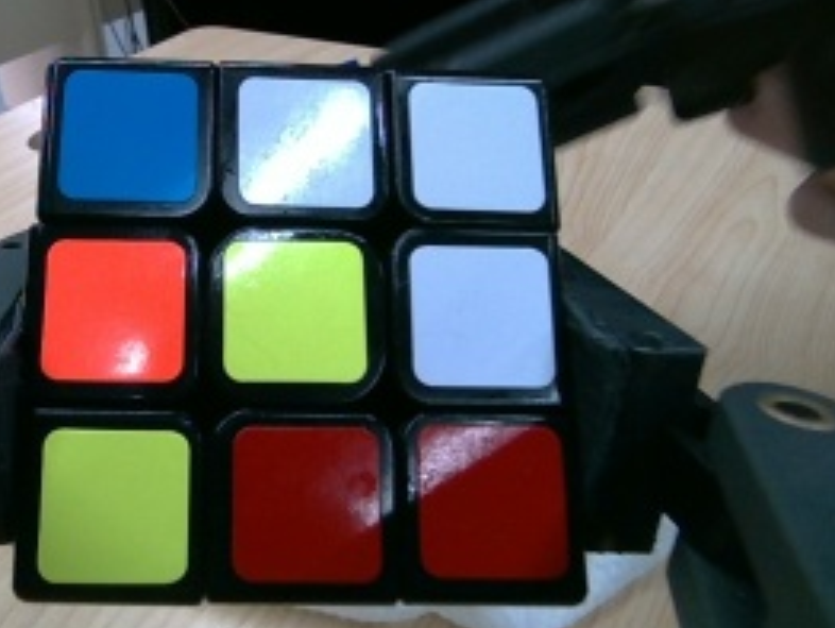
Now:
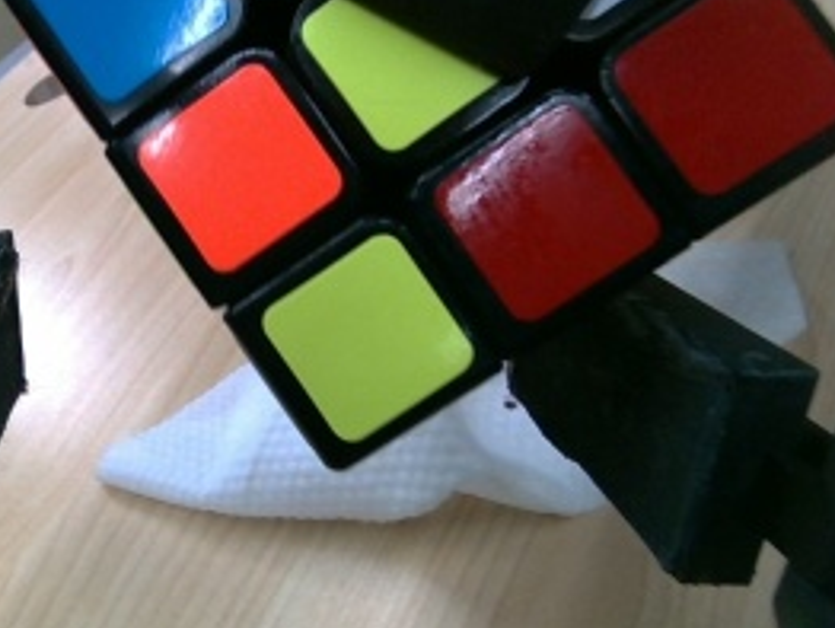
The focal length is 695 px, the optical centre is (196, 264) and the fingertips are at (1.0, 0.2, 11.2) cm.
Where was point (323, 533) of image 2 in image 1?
[297, 621]
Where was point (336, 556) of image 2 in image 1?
out of view
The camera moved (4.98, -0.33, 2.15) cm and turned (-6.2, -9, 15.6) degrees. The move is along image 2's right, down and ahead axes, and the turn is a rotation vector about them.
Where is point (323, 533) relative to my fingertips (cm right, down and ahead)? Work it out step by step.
In image 1: (297, 621)
Lens distortion: small
Without the rotation = (297, 621) rotated by (6.2, 9, -15.6) degrees = (487, 491)
Disparity in x = 487 - 323 = 164 px
Pixels from centre = 487 - 196 = 291 px
Depth = (focal length × move right - pixels from centre × move ahead) / disparity = (695 × 4.98 - 291 × 2.15) / 164 = (3461.1 - 625.65) / 164 = 2835.45 / 164 = 17.3 cm
Right of the camera = (x - centre x) × depth / focal length = (323 - 196) × 17.3 / 695 = 3.2 cm
Down from the camera = (y - centre y) × depth / focal length = (533 - 264) × 17.3 / 695 = 6.7 cm
From the fingertips = (right, down, depth) - fingertips = (3.2, 6.7, 17.3) - (1.0, 0.2, 11.2) = (2.2, 6.5, 6.1) cm
Between the fingers? no
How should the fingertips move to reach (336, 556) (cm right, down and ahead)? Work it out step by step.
In image 1: out of view, so can't triangulate
Depth by eye ≈ 16.6 cm
Right of the camera = (x - centre x) × depth / focal length = (336 - 196) × 16.6 / 695 = 3.3 cm
Down from the camera = (y - centre y) × depth / focal length = (556 - 264) × 16.6 / 695 = 7.0 cm
From the fingertips = (right, down, depth) - fingertips = (3.3, 7.0, 16.6) - (1.0, 0.2, 11.2) = (2.3, 6.8, 5.4) cm
Between the fingers? no
